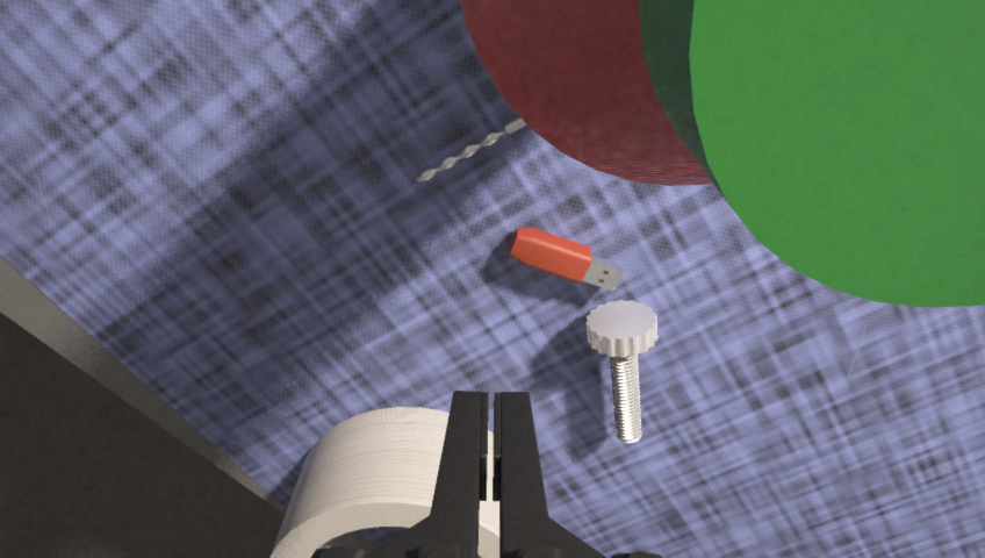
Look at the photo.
To aim straight at the roll of tape at [374, 483], how far up or down in the gripper's own frame should the gripper travel, in cm? Tell me briefly. Answer: 8.8 cm down.
Determine how far the end effector tips are from the bolt at [622, 341]. (in cm) Tell me briefly. Answer: Around 9.4 cm to the bolt at [622, 341].
Which way and how far, horizontally and vertically, to line the fingers up with the drill bit at [473, 149], in cm? Answer in a sentence. Answer: Correction is 0.7 cm to the left and 1.9 cm up.
Determine whether the plug at [562, 258] is within 20 cm of the end-effector fingertips. Answer: yes
How much approach distance remains between the fingertips and the drill bit at [473, 149], in cm? Tell me briefly. Answer: Approximately 9.9 cm.
Quick one: fingertip distance to the point at [681, 193], in cm? Tell me briefly. Answer: 11.7 cm away.
